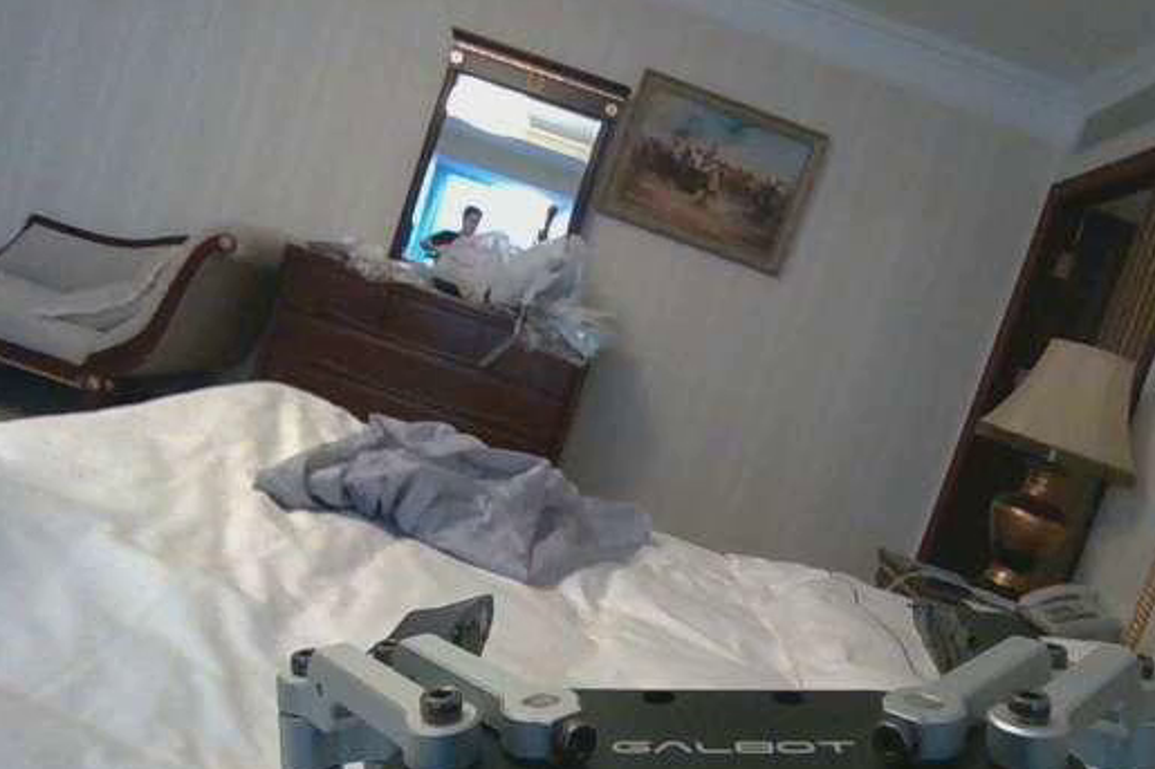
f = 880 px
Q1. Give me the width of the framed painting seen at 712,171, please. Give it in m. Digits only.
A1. 0.810

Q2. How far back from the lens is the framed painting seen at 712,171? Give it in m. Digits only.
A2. 3.650

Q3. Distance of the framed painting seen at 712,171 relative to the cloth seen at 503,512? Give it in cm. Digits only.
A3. 269.9

